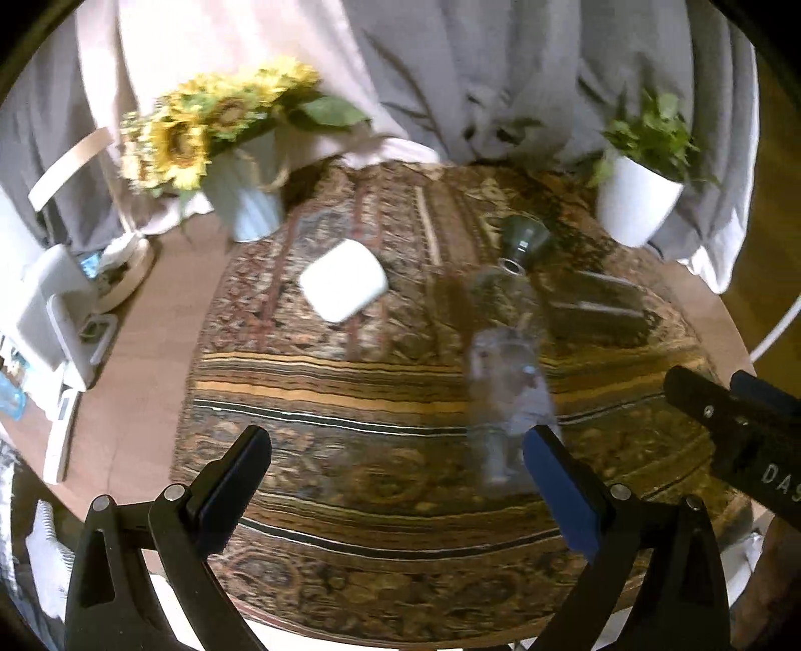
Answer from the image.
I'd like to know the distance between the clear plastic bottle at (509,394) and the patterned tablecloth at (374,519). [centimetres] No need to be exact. 14 centimeters
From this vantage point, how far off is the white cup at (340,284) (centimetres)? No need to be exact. 28 centimeters
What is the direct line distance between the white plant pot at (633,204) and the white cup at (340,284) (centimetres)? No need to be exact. 44 centimeters
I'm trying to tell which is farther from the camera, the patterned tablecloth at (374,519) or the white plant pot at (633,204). the white plant pot
